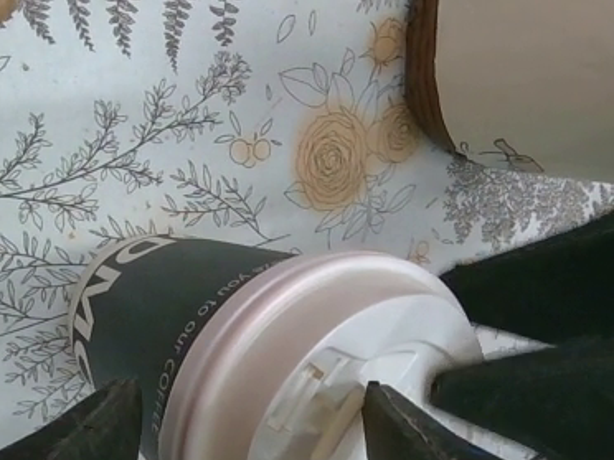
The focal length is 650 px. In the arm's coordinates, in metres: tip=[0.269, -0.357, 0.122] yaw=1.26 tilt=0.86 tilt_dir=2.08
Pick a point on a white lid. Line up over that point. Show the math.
White lid: at (264, 445)
Where the gripper would land: (251, 397)
Error right in the image ≈ -0.010 m (measured parallel to the ground, though from here the point appears right of the landing spot)
Error up in the image ≈ -0.003 m
Image right, in the arm's axes = (cos(yaw), sin(yaw)) = (cos(1.26), sin(1.26)) = (0.306, 0.952)
Image up, in the arm's axes = (-sin(yaw), cos(yaw)) = (-0.952, 0.306)
Move = error right × image right + error up × image up = -0.010 × (0.306, 0.952) + (-0.003) × (-0.952, 0.306) = (0.000, -0.010) m
New position = tip + move = (0.269, -0.357) + (0.000, -0.010) = (0.269, -0.367) m
Distance to move = √(0.000² + (-0.010)²) = 0.010 m
Lined up before moving (within 0.02 m)? 0.010 < 0.02, so yes
